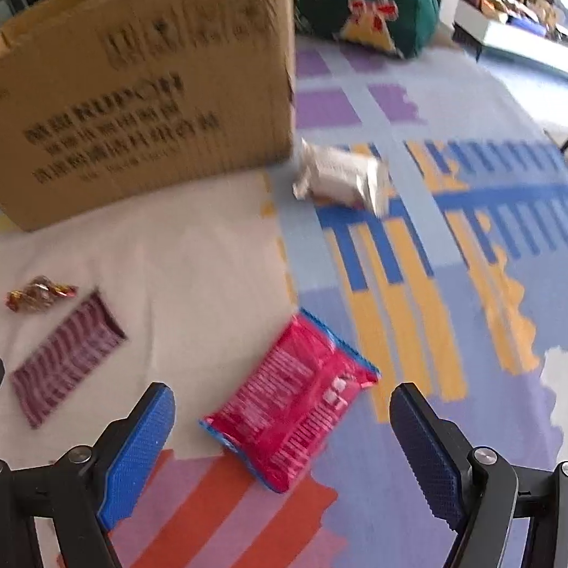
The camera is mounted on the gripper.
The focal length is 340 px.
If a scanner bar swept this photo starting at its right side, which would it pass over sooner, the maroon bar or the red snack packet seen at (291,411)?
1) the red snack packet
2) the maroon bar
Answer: 1)
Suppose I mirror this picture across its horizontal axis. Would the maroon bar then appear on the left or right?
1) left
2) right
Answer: 1)
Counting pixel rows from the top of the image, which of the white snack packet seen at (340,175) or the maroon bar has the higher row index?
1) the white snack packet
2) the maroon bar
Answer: 2)
